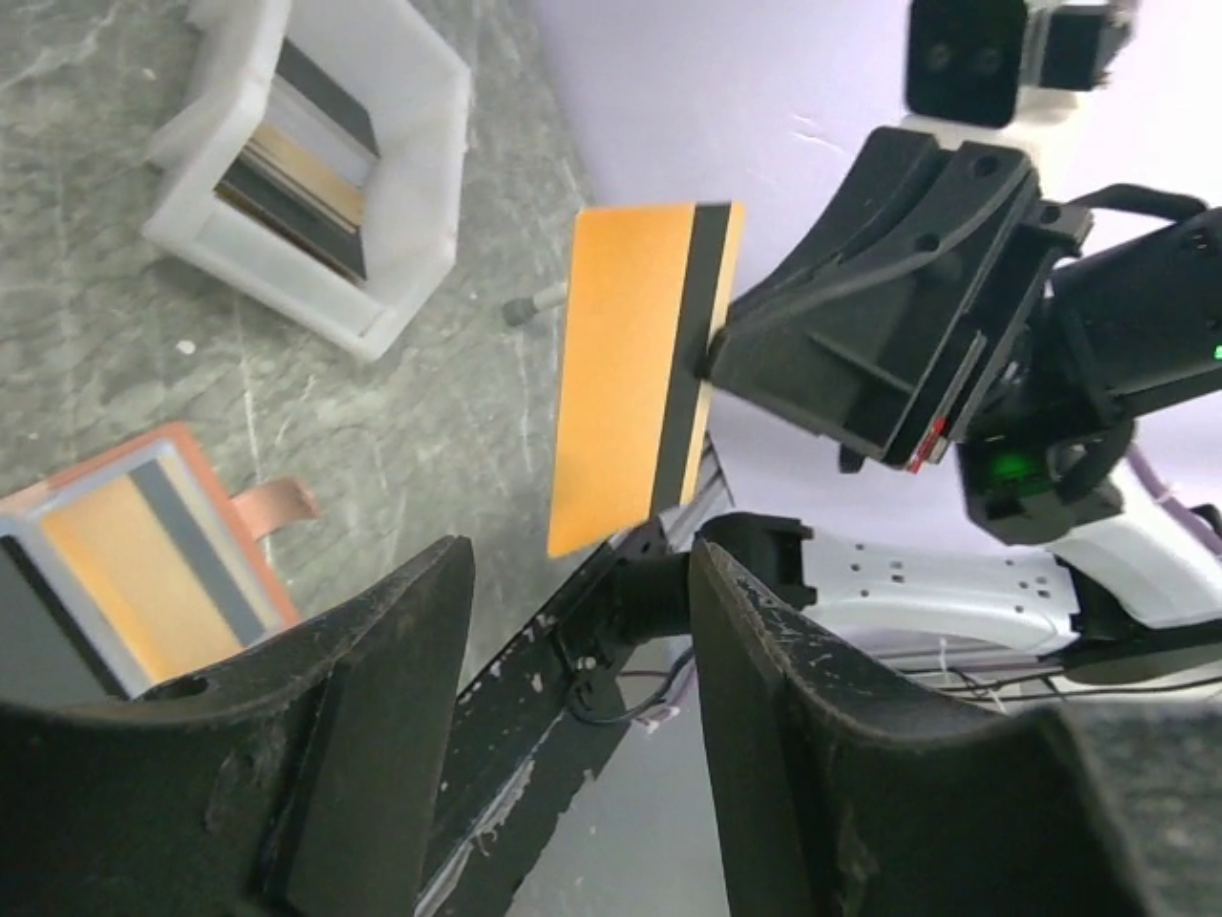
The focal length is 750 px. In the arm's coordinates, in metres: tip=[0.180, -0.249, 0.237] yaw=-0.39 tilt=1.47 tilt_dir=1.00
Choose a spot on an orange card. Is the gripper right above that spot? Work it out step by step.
Orange card: at (631, 383)
Going straight down, the gripper lands at: (61, 672)
Error right in the image ≈ 0.012 m
Error up in the image ≈ 0.050 m
Image right, in the arm's axes = (cos(yaw), sin(yaw)) = (cos(-0.39), sin(-0.39)) = (0.925, -0.380)
Image up, in the arm's axes = (-sin(yaw), cos(yaw)) = (0.380, 0.925)
Move = error right × image right + error up × image up = 0.012 × (0.925, -0.380) + 0.050 × (0.380, 0.925) = (0.030, 0.042) m
New position = tip + move = (0.180, -0.249) + (0.030, 0.042) = (0.210, -0.207) m
Distance to move = √(0.030² + 0.042²) = 0.052 m
Lined up (within 0.02 m)? 0.052 ≥ 0.02, so no
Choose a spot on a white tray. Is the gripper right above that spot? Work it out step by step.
White tray: at (411, 191)
Going straight down, the gripper lands at: (61, 672)
Error right in the image ≈ 0.066 m
Error up in the image ≈ 0.265 m
Image right, in the arm's axes = (cos(yaw), sin(yaw)) = (cos(-0.39), sin(-0.39)) = (0.925, -0.380)
Image up, in the arm's axes = (-sin(yaw), cos(yaw)) = (0.380, 0.925)
Move = error right × image right + error up × image up = 0.066 × (0.925, -0.380) + 0.265 × (0.380, 0.925) = (0.162, 0.220) m
New position = tip + move = (0.180, -0.249) + (0.162, 0.220) = (0.342, -0.029) m
Distance to move = √(0.162² + 0.220²) = 0.273 m
Lined up (within 0.02 m)? 0.273 ≥ 0.02, so no
